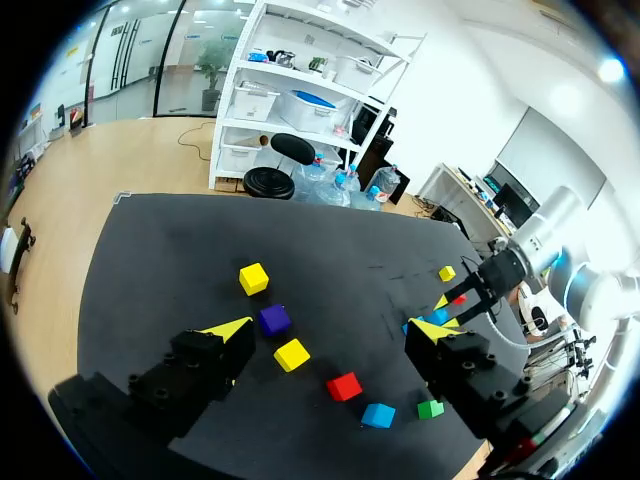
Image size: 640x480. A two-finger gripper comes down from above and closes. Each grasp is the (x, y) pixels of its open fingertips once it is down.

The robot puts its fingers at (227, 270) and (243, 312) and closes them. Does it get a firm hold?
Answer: No

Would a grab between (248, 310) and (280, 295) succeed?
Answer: No

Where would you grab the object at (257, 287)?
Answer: [[248, 308], [254, 260]]

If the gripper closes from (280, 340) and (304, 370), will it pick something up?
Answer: Yes

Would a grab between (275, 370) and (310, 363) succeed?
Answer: Yes

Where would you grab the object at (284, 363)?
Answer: [[272, 368], [304, 347]]

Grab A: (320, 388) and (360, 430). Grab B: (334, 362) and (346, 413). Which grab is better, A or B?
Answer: B

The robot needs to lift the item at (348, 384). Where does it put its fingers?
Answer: [[317, 367], [362, 405]]

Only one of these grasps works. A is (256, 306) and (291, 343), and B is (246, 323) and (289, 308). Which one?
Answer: B

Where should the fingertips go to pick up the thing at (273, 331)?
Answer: [[251, 337], [293, 313]]

